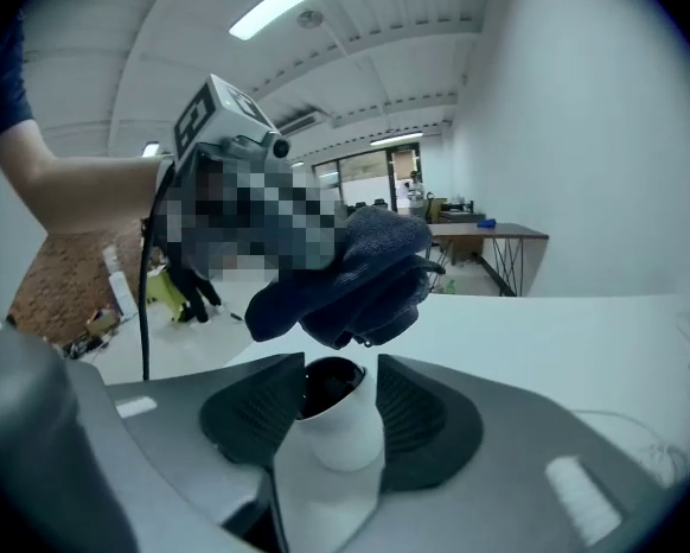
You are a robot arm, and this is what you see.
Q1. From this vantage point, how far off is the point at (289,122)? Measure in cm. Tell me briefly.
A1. The point at (289,122) sits about 279 cm away.

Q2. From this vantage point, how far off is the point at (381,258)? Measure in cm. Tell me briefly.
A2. The point at (381,258) sits about 12 cm away.

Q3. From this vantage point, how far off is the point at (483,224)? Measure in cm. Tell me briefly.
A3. The point at (483,224) sits about 125 cm away.

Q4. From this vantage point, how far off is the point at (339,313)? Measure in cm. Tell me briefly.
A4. The point at (339,313) sits about 13 cm away.

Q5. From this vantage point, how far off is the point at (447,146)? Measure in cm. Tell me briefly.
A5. The point at (447,146) sits about 341 cm away.

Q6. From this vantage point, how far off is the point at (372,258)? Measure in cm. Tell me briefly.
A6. The point at (372,258) sits about 12 cm away.

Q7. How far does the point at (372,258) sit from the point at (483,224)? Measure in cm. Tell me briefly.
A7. The distance is about 165 cm.

